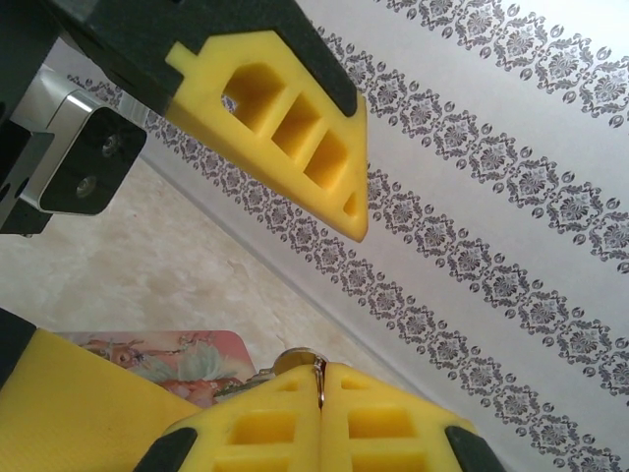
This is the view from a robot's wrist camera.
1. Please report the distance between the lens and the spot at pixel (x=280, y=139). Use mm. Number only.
80
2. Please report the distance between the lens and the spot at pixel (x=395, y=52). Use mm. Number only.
572
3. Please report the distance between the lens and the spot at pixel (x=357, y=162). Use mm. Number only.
88
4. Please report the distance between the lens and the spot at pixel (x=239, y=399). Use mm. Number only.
73
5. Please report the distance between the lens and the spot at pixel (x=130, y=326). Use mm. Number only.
429
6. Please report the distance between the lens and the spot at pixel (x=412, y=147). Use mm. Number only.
578
